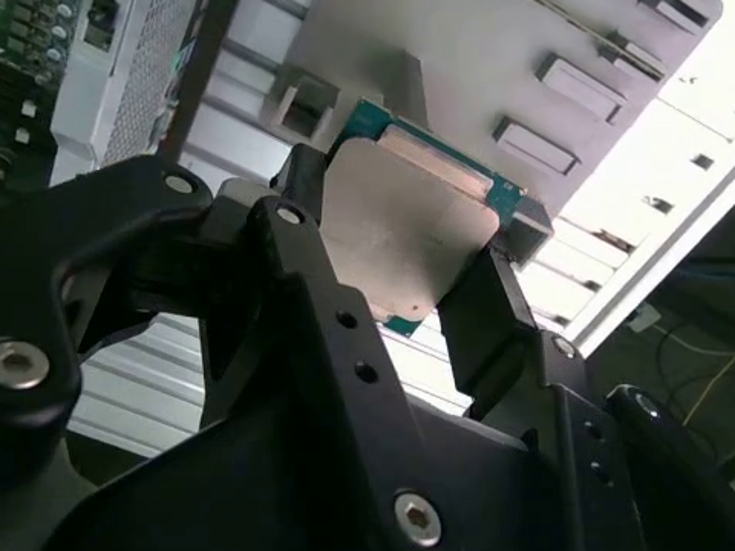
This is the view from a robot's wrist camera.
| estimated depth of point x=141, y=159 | 4 inches |
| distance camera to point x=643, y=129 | 16 inches |
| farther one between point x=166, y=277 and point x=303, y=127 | point x=303, y=127 |
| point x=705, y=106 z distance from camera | 16 inches |
